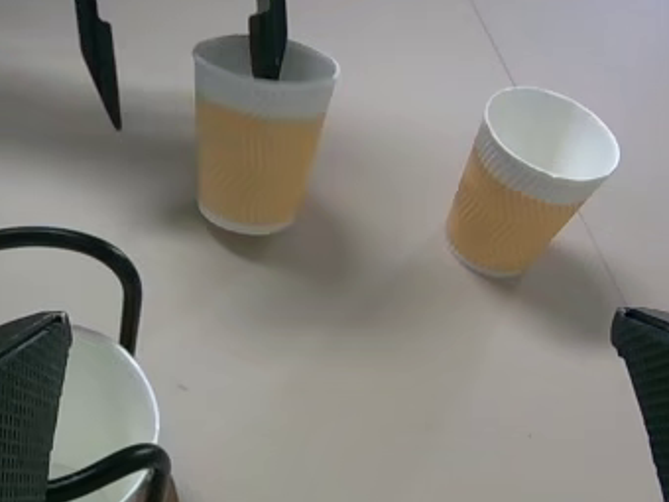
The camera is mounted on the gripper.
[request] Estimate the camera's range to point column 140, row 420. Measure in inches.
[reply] Around 9.6in.
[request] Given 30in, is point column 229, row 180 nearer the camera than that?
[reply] Yep.
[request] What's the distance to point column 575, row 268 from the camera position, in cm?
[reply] Close to 47.1cm.
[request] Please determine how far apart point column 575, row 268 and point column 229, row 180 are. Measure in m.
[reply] That's roughly 0.214m.
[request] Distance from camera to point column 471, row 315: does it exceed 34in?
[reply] Nope.
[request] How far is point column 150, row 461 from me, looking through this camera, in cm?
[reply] Close to 19.0cm.
